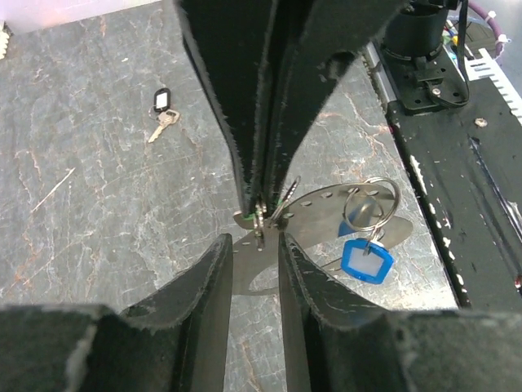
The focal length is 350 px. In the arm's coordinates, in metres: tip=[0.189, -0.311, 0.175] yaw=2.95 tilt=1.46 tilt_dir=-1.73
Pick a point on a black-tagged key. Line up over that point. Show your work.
Black-tagged key: at (161, 107)
Going straight down, the gripper lands at: (301, 328)
Error right in the picture ≈ -0.158 m
Error up in the picture ≈ 0.274 m
Picture right, in the arm's axes = (cos(yaw), sin(yaw)) = (cos(2.95), sin(2.95)) = (-0.982, 0.190)
Picture up, in the arm's axes = (-sin(yaw), cos(yaw)) = (-0.190, -0.982)
Move = error right × picture right + error up × picture up = -0.158 × (-0.982, 0.190) + 0.274 × (-0.190, -0.982) = (0.103, -0.299) m
Target = tip + move = (0.189, -0.311) + (0.103, -0.299) = (0.292, -0.610) m
Length of the move = √(0.103² + (-0.299)²) = 0.316 m
Already lined up (within 0.02 m)? 0.316 ≥ 0.02, so no
